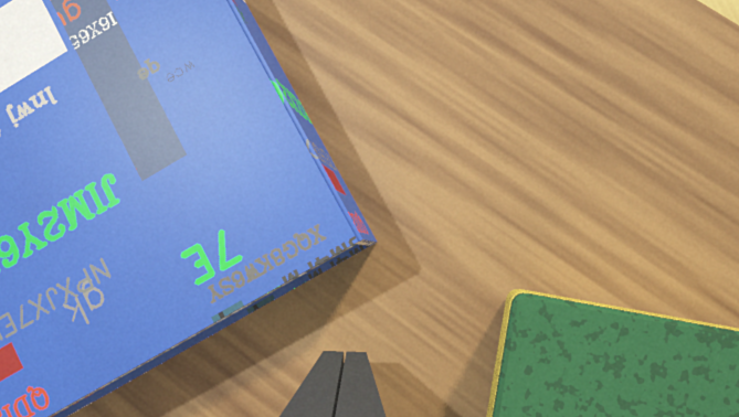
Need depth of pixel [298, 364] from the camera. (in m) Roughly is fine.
I'd say 0.16 meters.

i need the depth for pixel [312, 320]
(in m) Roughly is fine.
Its depth is about 0.16 meters.

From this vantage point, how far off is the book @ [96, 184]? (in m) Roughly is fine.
The book @ [96, 184] sits about 0.15 meters away.

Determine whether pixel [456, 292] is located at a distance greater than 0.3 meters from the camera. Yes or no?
no

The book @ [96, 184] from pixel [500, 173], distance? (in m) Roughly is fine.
roughly 0.10 meters

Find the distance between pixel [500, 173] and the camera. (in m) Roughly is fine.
Pixel [500, 173] sits about 0.16 meters away.

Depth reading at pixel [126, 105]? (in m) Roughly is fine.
Looks like 0.15 meters.

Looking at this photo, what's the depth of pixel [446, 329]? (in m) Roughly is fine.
The depth is 0.16 meters.

